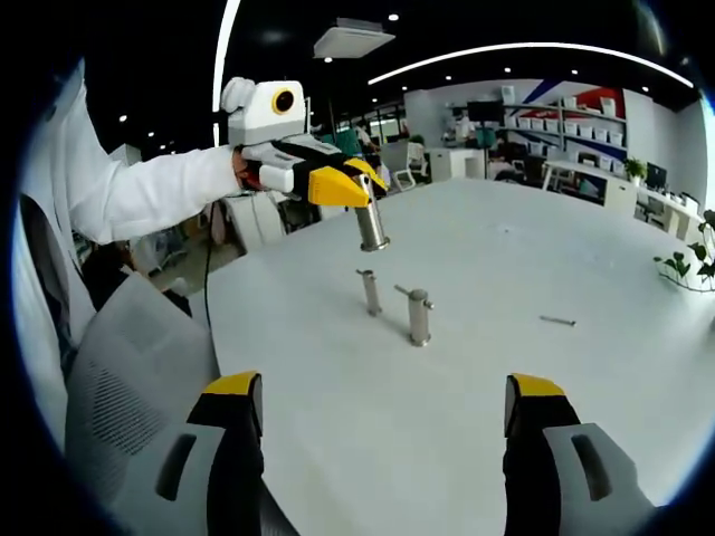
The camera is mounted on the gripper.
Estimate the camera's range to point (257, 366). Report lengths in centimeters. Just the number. 25.5
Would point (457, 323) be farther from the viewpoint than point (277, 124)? Yes.
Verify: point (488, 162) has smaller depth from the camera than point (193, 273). No.
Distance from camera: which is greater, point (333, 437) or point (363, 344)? point (363, 344)
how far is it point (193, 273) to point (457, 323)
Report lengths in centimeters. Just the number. 327.2
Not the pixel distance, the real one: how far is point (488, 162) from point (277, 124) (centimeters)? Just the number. 419.0
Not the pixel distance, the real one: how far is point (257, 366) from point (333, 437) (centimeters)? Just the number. 13.8
